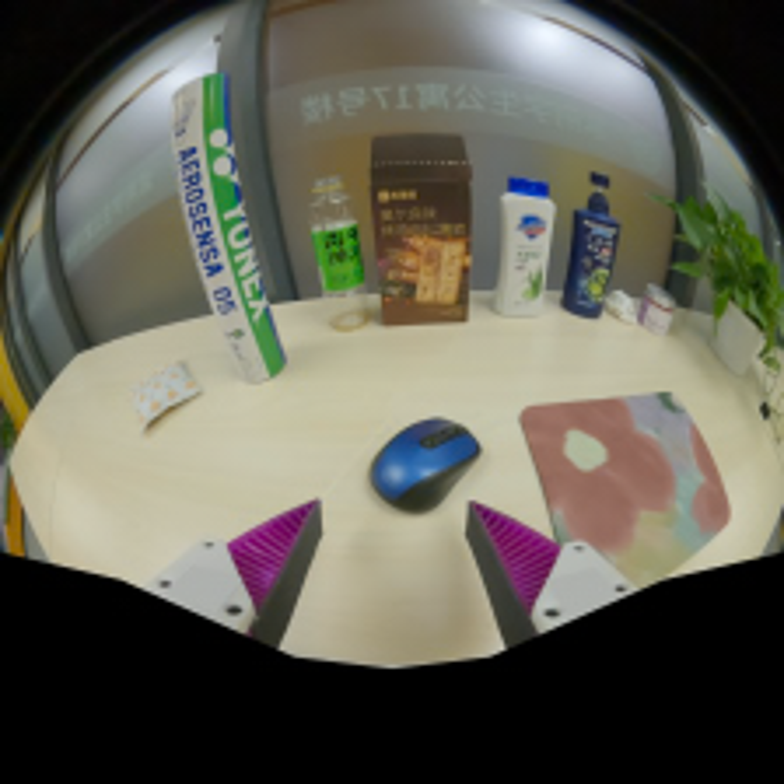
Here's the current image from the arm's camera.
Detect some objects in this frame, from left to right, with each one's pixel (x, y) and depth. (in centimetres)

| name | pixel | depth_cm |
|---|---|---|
| shuttlecock tube | [232, 295] | 27.4 |
| clear plastic bottle | [334, 225] | 32.3 |
| brown box | [421, 201] | 29.9 |
| blue computer mouse | [425, 460] | 21.3 |
| white bottle | [526, 208] | 30.5 |
| dark blue pump bottle | [596, 236] | 31.8 |

